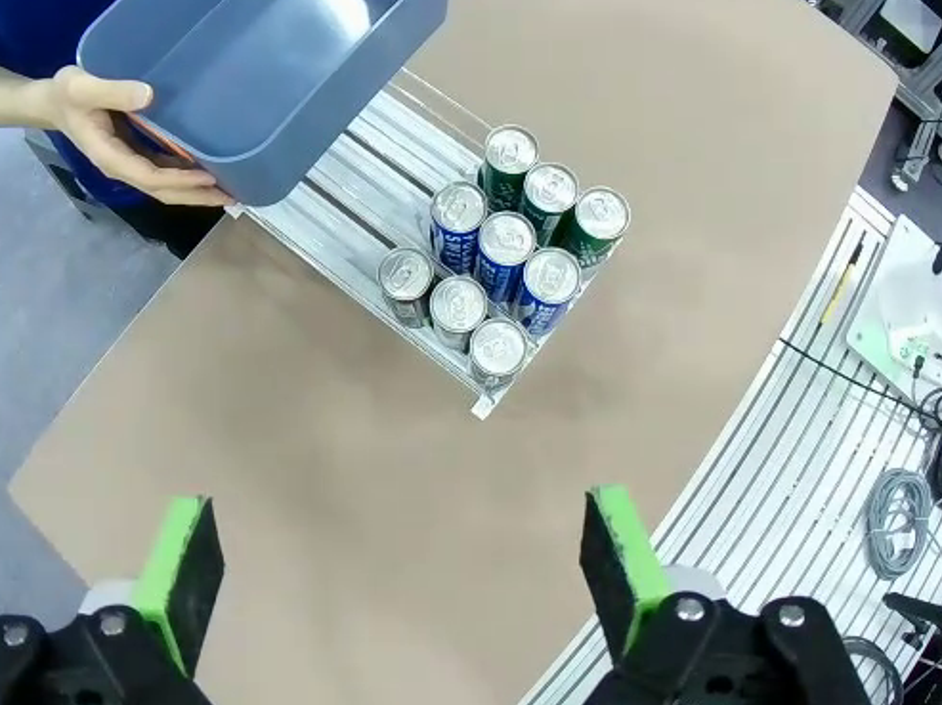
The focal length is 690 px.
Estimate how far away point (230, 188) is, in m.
0.47
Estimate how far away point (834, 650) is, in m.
0.08
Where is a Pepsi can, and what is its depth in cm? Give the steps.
Position in the image: (507, 235)
Edges: (479, 255), (526, 261)
Size in the image = √((526 − 479)² + (261 − 255)²) = 47 px
Actual size ≈ 4.2 cm
Distance = focal length × actual size / size in the image = 690 × 4.2 / 47 = 61.7 cm
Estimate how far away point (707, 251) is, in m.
0.74
